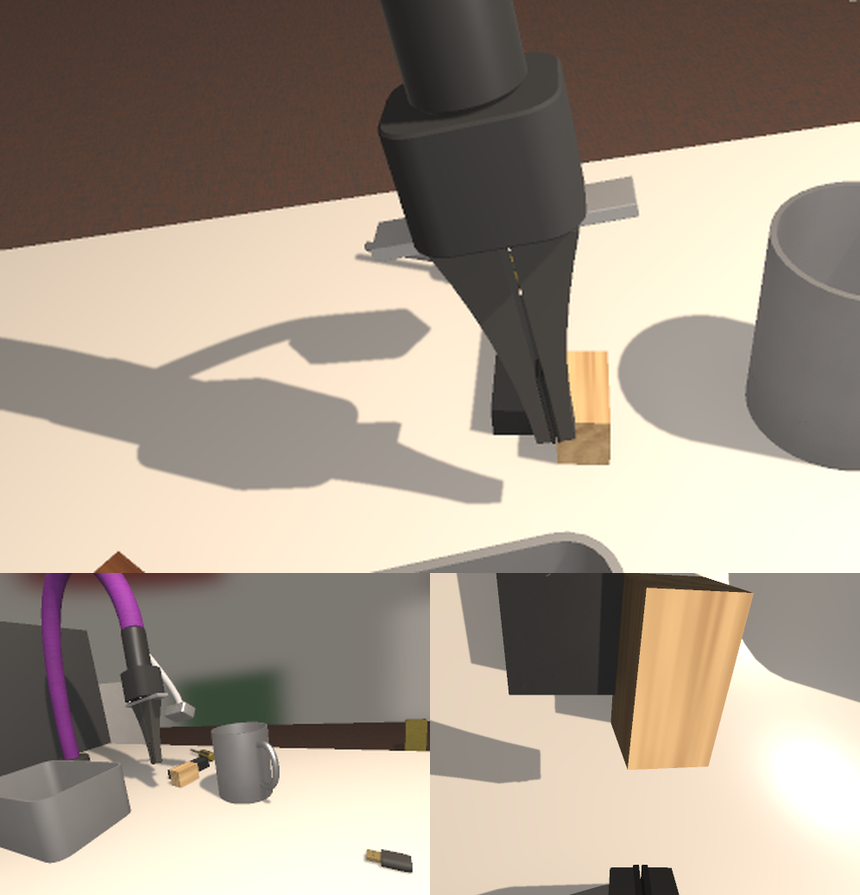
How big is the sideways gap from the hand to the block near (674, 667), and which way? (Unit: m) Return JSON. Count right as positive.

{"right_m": 0.008}

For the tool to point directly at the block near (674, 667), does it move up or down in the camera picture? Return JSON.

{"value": "up"}

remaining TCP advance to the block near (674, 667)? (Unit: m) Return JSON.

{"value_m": 0.017}

